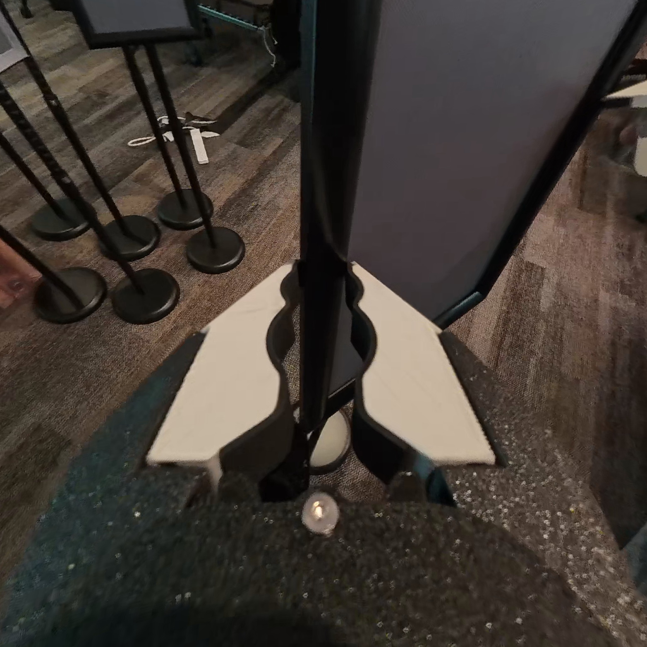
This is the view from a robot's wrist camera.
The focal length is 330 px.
The Euclidean distance from the surface at (76, 81) to the surface at (19, 401) measures 1.94 m.
The carpet located at (551, 329) appears at a camera distance of 1.40 m.
Looking through the camera, the surface at (19, 401) is about 1.13 m away.
The surface at (49, 47) sits 2.02 m from the camera.
The segment joining the surface at (478, 179) and the carpet located at (551, 329) has a length of 1.49 m.
The camera's distance to the surface at (478, 179) comes out to 0.19 m.
By my estimate, the surface at (243, 286) is 1.38 m from the camera.
